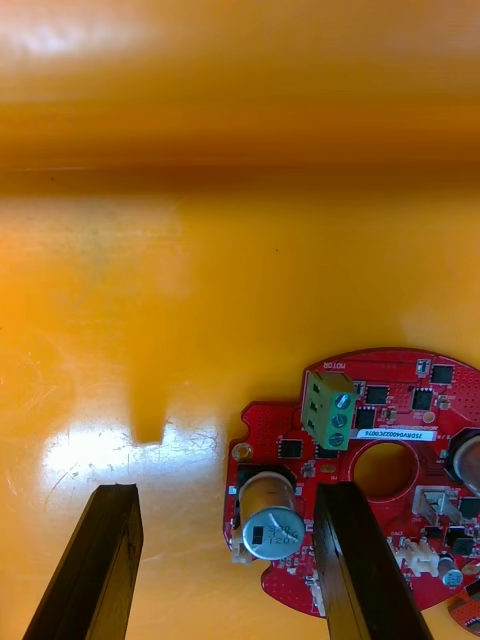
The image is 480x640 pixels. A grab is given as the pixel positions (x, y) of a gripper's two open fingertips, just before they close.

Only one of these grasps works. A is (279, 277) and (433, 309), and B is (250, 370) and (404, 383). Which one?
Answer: B

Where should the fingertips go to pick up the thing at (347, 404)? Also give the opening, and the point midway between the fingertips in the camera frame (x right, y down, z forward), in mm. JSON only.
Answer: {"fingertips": [[266, 392], [379, 410]], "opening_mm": 32, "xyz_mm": [25, 25, 106]}

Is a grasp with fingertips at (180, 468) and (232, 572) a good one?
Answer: No

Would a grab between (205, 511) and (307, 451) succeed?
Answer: Yes

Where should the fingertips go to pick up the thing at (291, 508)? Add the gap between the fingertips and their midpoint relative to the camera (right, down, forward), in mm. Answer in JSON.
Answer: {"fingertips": [[199, 511], [336, 486]], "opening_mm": 39, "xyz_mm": [10, 53, 110]}

